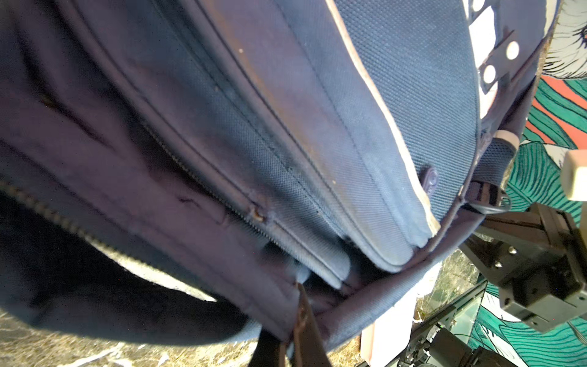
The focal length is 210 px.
Depth estimate for the point at x=453, y=206, please.
=> roughly 137 mm
What's the camera depth reading for the point at x=440, y=163?
=> roughly 124 mm
Report the depth value at the point at x=294, y=172.
=> roughly 77 mm
How far is the point at x=524, y=244 from where the picture was taken?
=> roughly 185 mm
the point at x=412, y=75 vs the point at x=231, y=150, which is further away
=> the point at x=412, y=75
What's the z-distance of the point at x=425, y=192 from the camera?
=> roughly 118 mm
